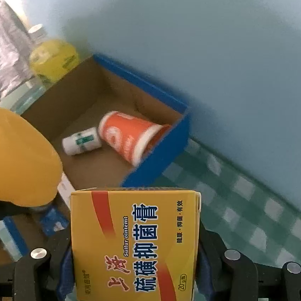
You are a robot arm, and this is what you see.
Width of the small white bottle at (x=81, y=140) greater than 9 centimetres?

no

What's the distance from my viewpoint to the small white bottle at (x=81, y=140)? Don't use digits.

thirty-nine centimetres

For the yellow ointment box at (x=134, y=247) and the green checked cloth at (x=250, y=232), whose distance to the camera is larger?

the green checked cloth

